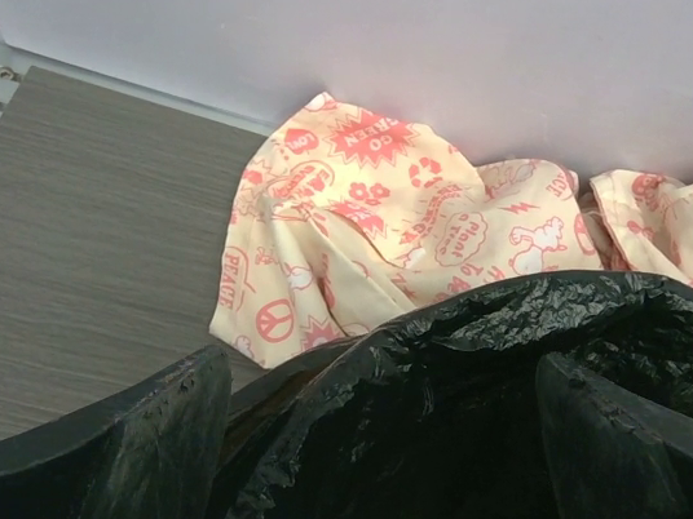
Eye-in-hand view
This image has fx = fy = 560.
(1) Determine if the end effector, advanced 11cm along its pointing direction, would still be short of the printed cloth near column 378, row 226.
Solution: yes
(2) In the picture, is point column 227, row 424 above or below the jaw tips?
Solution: below
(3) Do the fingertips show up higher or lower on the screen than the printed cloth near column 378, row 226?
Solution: lower
